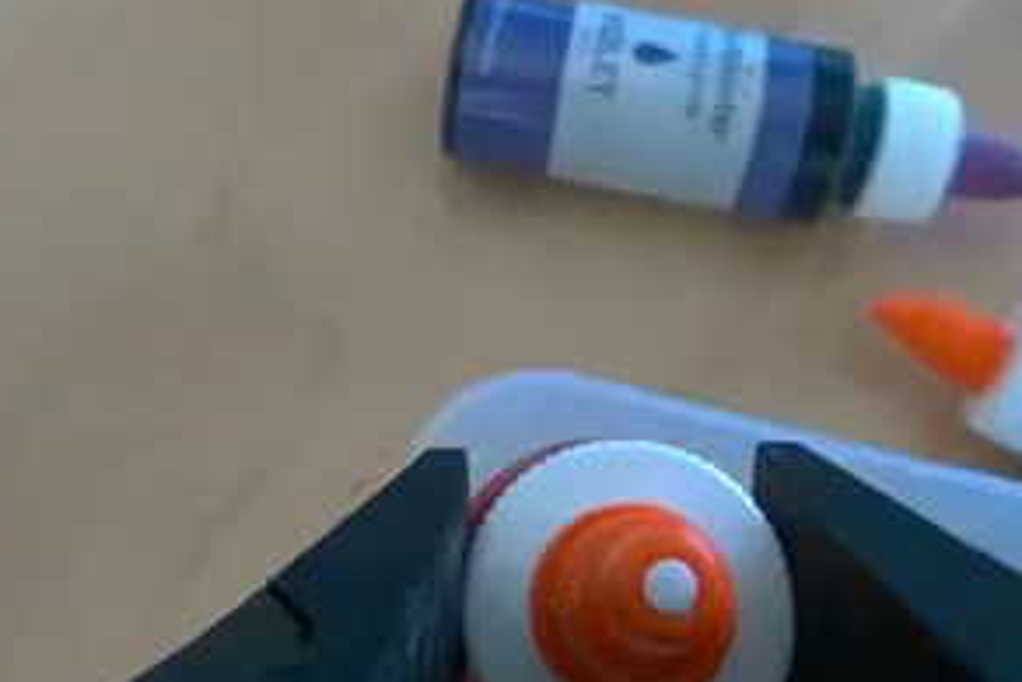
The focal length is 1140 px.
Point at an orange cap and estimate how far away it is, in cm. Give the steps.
Pixel: (628, 582)
Endpoints: (533, 606), (733, 606)
Span in the image = 733 − 533 = 200 px
Real span ≈ 1.5 cm
Depth = focal length × real span / span in the image = 1140 × 1.5 / 200 = 8.6 cm
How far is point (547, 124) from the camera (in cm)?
21.3
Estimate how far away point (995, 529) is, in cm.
18.7
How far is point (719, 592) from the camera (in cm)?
8.6
